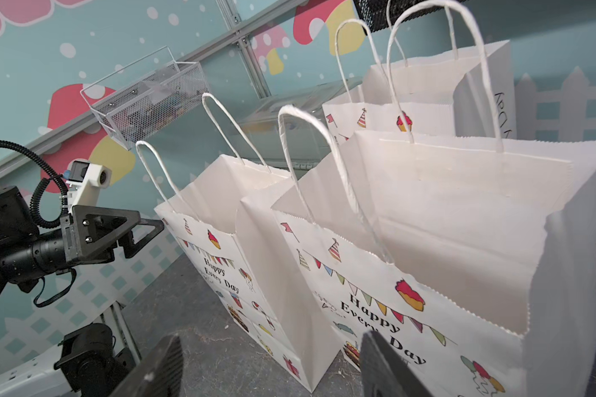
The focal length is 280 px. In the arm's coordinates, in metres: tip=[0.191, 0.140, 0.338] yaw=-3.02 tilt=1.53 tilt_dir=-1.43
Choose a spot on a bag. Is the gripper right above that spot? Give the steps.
Bag: pixel (449, 237)
Where the gripper would land: below the image
Error right in the image ~ 0.140 m
Error up in the image ~ 0.198 m
Image right, in the arm's axes = (cos(yaw), sin(yaw)) = (cos(-3.02), sin(-3.02)) = (-0.993, -0.121)
Image up, in the arm's axes = (-sin(yaw), cos(yaw)) = (0.121, -0.993)
Move = error right * image right + error up * image up = 0.140 * (-0.993, -0.121) + 0.198 * (0.121, -0.993) = (-0.115, -0.214) m
Target = tip + move = (0.191, 0.140) + (-0.115, -0.214) = (0.076, -0.074) m
Length of the move = sqrt((-0.115)**2 + (-0.214)**2) = 0.243 m
Lined up (within 0.02 m)? 0.243 >= 0.02, so no
